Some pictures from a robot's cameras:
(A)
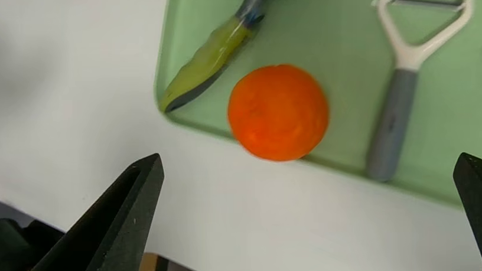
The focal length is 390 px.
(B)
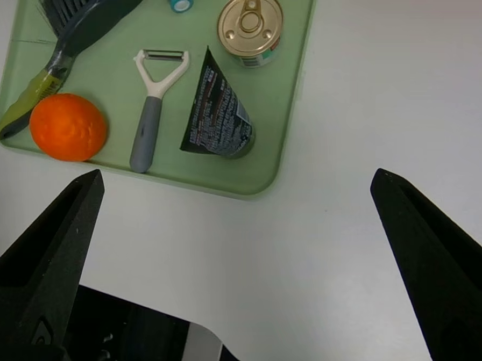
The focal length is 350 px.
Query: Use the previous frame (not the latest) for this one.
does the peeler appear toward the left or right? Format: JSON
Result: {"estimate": "right"}
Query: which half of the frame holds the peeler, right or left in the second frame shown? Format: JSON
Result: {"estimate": "left"}
